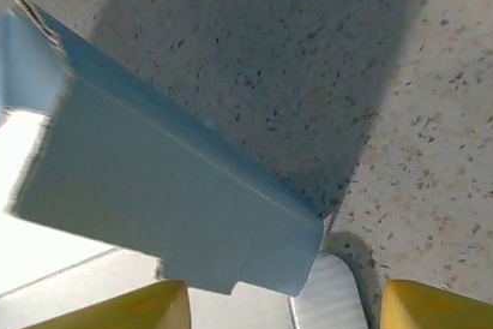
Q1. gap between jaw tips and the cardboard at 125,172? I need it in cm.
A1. Roughly 4.3 cm

